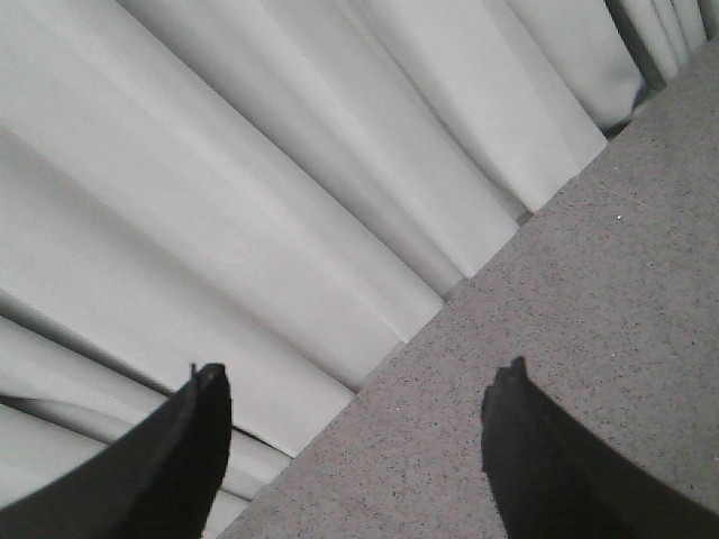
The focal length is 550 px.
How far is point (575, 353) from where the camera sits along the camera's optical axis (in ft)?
1.78

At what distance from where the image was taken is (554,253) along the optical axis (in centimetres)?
63.3

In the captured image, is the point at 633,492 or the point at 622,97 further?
the point at 622,97

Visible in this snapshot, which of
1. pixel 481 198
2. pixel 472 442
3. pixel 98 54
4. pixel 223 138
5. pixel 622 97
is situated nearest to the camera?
pixel 98 54

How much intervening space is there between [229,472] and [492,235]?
41.0cm

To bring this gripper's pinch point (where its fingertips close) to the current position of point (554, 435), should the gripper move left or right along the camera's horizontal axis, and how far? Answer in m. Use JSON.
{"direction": "right", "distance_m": 0.030}

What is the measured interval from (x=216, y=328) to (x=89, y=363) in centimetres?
11.7

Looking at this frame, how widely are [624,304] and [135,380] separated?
1.597 ft

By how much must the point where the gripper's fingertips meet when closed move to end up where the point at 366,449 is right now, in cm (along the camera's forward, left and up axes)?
(49.9, -0.7, -19.1)

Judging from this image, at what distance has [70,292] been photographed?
0.48 meters

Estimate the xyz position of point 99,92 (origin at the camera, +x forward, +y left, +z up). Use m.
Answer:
(0.449, 0.210, 0.124)

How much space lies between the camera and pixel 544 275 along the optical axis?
0.62 m

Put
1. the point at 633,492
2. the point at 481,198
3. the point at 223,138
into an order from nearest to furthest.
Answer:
1. the point at 633,492
2. the point at 223,138
3. the point at 481,198

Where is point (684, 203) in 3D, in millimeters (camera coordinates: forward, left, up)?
(576, -334, 45)

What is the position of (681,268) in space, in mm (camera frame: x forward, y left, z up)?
(536, -307, -21)

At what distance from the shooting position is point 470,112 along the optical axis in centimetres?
58.9

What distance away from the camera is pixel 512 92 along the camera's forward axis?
579mm

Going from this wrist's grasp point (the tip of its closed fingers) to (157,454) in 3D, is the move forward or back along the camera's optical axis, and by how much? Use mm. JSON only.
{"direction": "back", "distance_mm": 39}

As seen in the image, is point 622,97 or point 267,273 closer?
point 267,273

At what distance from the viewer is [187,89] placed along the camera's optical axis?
447 mm

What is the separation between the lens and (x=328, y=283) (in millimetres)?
592

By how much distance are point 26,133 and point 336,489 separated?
45.7 centimetres

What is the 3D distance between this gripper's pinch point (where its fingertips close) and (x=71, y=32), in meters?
0.41

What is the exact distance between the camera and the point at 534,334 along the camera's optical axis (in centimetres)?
58.2

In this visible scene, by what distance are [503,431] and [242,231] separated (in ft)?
1.56

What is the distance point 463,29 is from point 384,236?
0.23 meters

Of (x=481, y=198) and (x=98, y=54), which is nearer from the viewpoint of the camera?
(x=98, y=54)
